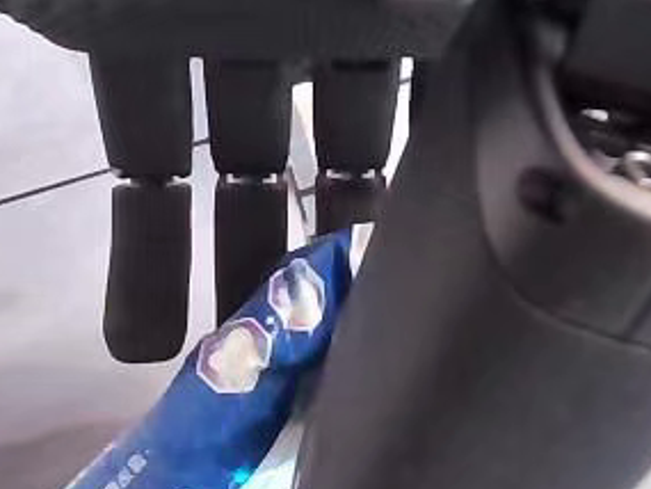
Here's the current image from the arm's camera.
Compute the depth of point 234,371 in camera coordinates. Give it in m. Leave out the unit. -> 0.102
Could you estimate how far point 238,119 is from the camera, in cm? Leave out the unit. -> 14.2
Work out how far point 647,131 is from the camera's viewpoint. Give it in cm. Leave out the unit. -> 5.4
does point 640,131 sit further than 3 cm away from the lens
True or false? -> true
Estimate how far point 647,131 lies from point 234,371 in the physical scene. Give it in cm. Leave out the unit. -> 6.7
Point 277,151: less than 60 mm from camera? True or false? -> false
